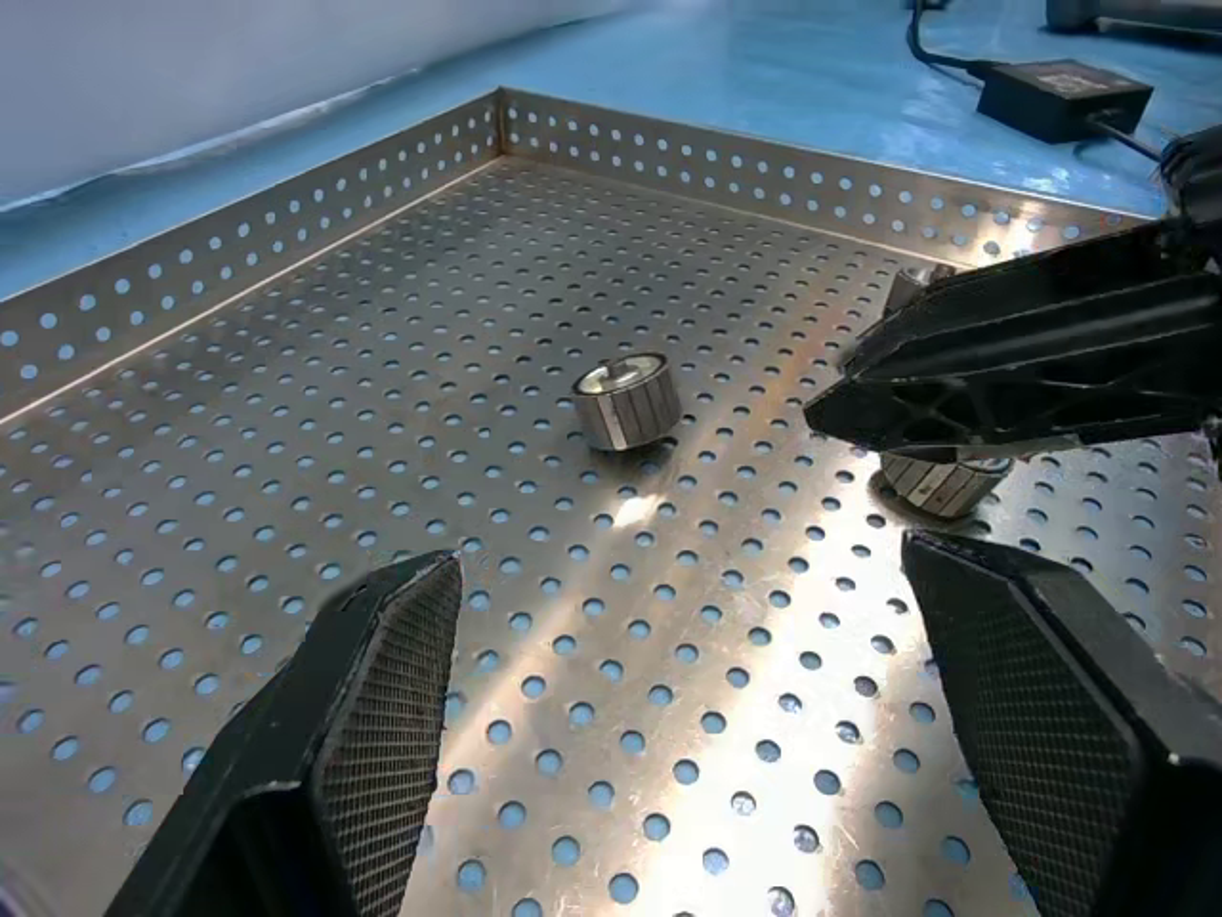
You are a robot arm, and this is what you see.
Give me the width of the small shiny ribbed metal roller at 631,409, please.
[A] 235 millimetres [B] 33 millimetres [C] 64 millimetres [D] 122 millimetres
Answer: B
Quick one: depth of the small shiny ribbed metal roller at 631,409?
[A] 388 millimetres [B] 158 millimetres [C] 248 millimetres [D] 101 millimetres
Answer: C
